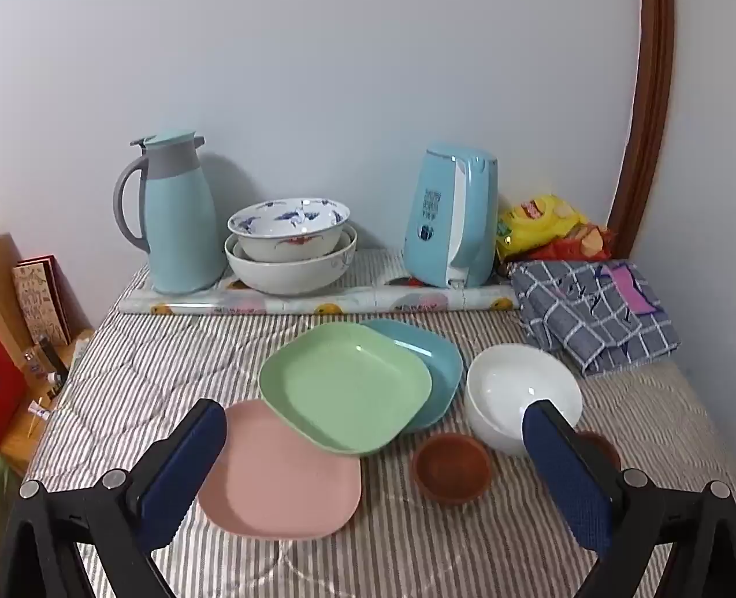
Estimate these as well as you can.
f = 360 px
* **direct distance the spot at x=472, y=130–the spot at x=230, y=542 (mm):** 652
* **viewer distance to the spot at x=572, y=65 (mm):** 467
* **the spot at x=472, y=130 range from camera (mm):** 541
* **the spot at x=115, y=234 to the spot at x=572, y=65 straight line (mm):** 931
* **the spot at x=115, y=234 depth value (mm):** 565
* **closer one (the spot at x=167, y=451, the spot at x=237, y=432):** spot at x=167, y=451
